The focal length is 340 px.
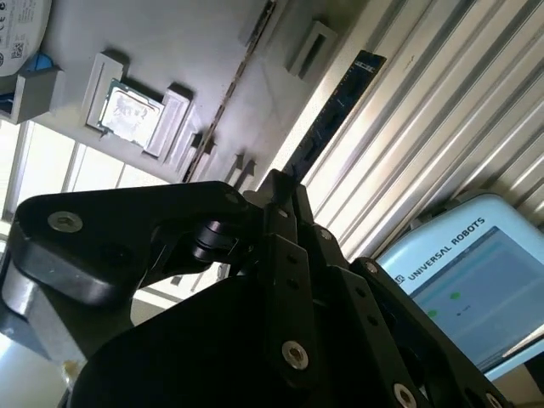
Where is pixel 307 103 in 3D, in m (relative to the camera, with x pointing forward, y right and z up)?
(0.254, 0.027, 0.076)

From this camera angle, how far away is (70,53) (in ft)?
0.741

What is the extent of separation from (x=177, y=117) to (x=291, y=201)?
145 mm

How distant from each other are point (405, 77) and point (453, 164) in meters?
0.089

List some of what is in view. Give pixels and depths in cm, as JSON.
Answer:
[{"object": "ram", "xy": [336, 115], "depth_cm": 14.0}, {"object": "grey holder tray", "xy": [171, 51], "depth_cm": 22.8}, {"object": "ribbed table", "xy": [442, 111], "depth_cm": 26.1}]

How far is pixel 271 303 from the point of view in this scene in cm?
7.1

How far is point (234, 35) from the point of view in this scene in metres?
0.224

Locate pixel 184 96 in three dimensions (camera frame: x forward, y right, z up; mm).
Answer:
(234, -61, 75)

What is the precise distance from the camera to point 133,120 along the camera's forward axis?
0.784 ft

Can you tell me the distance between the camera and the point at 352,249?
32.4 centimetres

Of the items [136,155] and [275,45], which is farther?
[136,155]

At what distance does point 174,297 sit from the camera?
35.0 cm

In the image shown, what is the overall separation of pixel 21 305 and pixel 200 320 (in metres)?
0.038

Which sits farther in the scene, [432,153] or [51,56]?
[432,153]

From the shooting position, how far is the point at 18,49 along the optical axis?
19.8 cm

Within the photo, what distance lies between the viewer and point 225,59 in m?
0.231

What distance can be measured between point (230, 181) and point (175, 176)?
0.046 m

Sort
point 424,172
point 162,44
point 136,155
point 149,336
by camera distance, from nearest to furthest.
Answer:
point 149,336 < point 162,44 < point 136,155 < point 424,172
